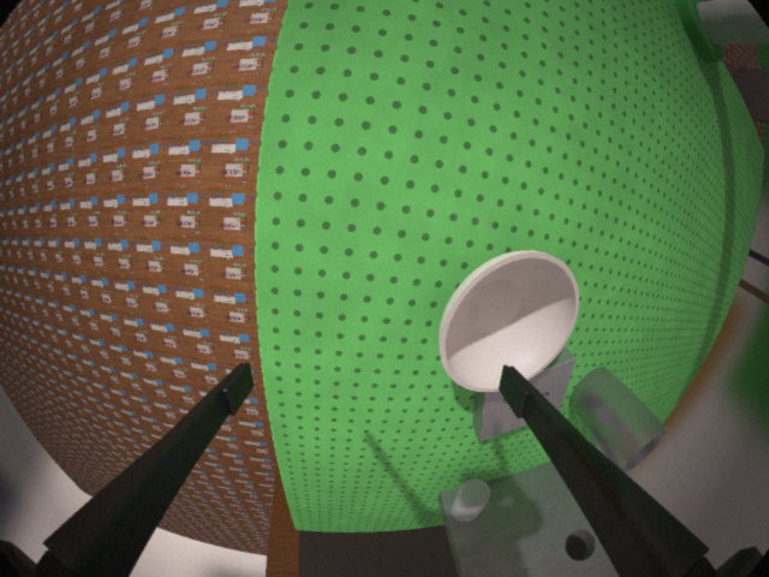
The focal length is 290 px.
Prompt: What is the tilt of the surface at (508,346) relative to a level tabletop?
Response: 39°

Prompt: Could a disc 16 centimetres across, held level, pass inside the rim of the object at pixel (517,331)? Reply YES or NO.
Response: NO

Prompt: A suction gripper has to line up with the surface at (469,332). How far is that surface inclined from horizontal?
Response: 32°

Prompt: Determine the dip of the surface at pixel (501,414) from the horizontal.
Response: 0°

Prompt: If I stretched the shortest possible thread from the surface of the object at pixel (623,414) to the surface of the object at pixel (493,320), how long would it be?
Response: 10 centimetres

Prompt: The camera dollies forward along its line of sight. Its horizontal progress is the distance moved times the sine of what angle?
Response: 25°

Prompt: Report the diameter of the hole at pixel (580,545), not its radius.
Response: 4 centimetres

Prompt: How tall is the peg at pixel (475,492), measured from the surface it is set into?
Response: 5 centimetres

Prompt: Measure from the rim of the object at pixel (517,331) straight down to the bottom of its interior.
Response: 3 centimetres

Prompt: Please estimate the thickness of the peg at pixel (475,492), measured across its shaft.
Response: 3 centimetres

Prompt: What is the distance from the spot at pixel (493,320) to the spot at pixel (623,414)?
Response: 15 centimetres

